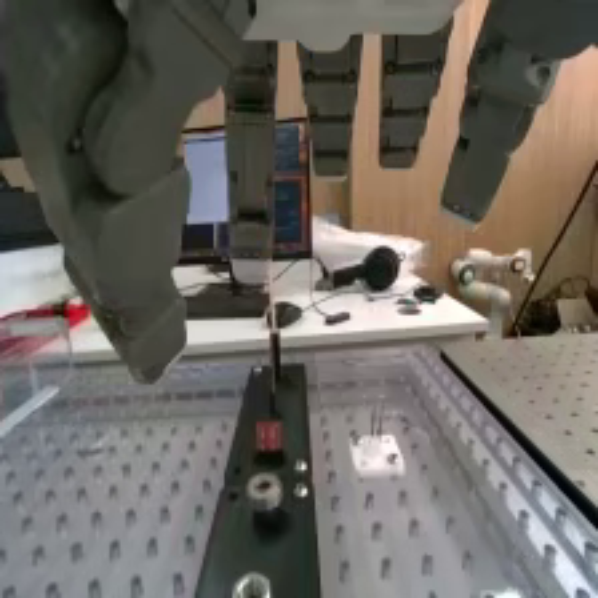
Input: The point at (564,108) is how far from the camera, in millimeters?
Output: 2713
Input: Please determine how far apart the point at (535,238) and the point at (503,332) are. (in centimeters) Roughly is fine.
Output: 66
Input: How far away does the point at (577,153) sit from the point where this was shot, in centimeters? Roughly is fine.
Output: 276
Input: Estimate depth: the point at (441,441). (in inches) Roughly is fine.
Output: 12
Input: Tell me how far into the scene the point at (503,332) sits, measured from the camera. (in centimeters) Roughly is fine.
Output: 266
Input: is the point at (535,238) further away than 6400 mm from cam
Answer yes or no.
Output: no
